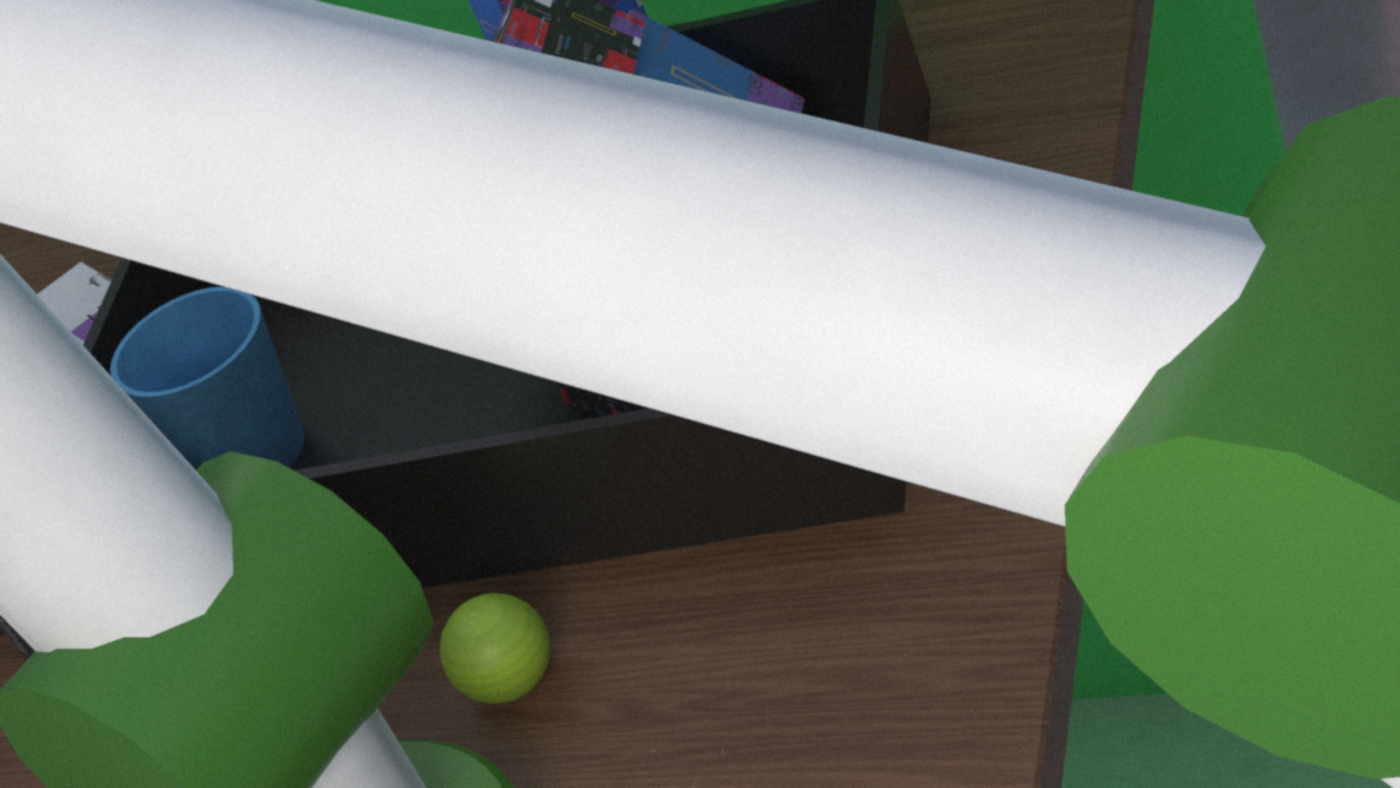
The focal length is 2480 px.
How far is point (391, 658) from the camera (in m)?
0.87
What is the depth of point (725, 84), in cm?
119.1
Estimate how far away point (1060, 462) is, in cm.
55.1
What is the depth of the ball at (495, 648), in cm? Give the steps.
Physical size ≈ 4.5 cm
Opposite edges: (495, 594), (495, 703)
Apparent size = 703 - 594 = 109 px
Distance = focal length × physical size / apparent size = 2480 × 4.5 / 109 = 102.4 cm
